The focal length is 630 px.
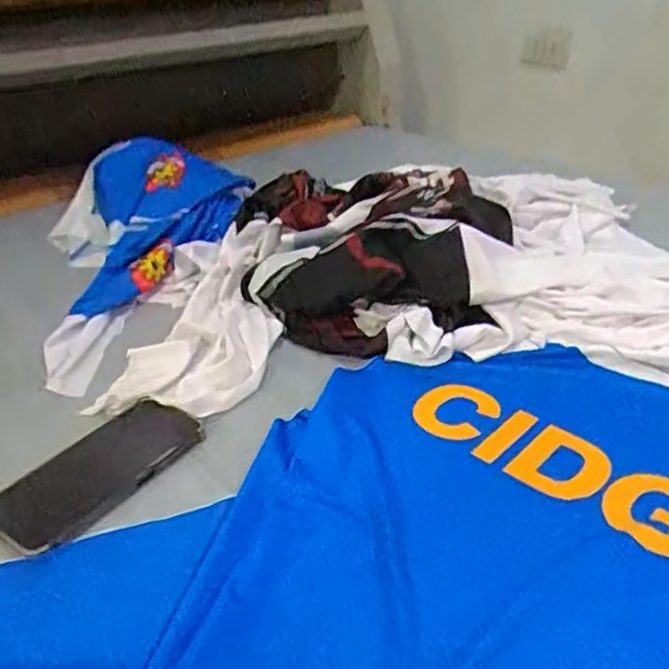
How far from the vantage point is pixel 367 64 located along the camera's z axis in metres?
1.420

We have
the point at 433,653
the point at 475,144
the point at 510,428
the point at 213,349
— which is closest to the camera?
the point at 433,653

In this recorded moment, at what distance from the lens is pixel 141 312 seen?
761 mm

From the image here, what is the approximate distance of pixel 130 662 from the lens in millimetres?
382

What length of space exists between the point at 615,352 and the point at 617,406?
0.237ft

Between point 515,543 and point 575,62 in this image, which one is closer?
point 515,543

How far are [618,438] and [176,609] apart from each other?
378 millimetres

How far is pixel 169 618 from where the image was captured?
1.340 feet

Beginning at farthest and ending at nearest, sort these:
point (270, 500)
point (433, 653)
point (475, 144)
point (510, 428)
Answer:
1. point (475, 144)
2. point (510, 428)
3. point (270, 500)
4. point (433, 653)

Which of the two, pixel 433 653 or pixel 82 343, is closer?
pixel 433 653

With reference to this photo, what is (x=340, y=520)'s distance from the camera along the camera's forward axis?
462 mm

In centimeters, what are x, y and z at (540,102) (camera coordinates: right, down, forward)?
(51.8, -58.4, 158.7)

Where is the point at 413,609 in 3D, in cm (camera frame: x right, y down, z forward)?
(5.1, 17.7, 40.6)

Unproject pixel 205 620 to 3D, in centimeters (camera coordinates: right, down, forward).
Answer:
(-8.4, 18.5, 40.8)

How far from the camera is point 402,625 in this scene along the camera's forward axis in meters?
0.399

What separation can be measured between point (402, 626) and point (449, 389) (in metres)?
0.251

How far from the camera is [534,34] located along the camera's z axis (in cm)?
147.2

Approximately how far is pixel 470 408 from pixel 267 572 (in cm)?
24.5

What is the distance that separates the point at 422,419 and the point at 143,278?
1.341 feet

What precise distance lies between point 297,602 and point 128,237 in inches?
22.06

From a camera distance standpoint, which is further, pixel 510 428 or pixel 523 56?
pixel 523 56

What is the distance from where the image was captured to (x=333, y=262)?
687 mm

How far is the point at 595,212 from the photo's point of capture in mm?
917
